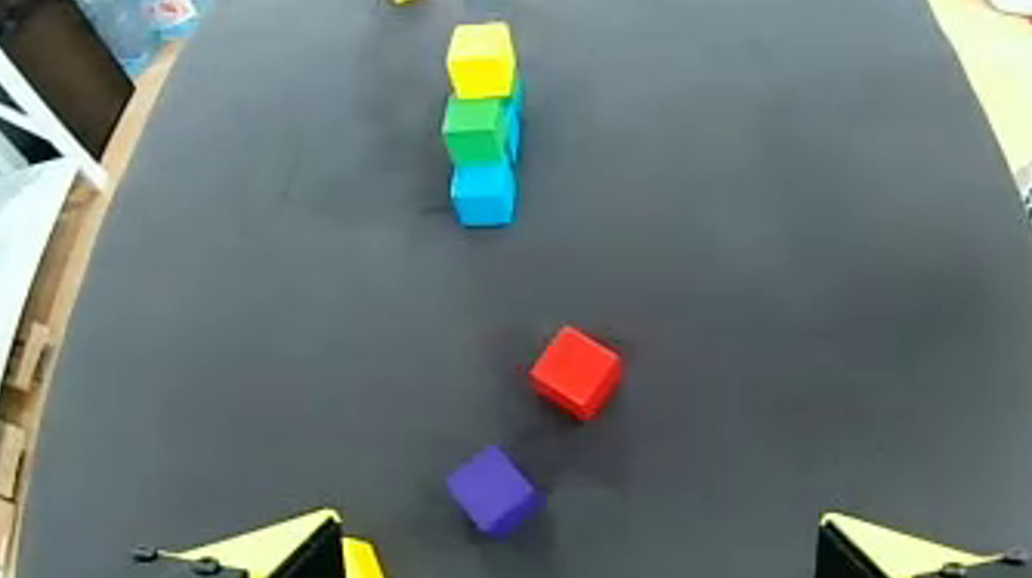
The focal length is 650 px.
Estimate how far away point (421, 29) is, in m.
0.483
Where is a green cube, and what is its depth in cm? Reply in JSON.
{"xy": [474, 119], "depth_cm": 34.3}
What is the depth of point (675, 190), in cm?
38.4
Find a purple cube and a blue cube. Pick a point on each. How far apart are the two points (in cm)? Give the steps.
Purple cube: at (489, 486), depth ~ 28.0 cm
Blue cube: at (480, 187), depth ~ 35.9 cm
Offset in the image plane ~ 14.6 cm
Depth offset = 35.9 - 28.0 = 7.9 cm
Distance = sqrt(offset in the image plane**2 + depth offset**2) = sqrt(14.6**2 + 7.9**2) = 16.6 cm
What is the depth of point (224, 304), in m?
0.374
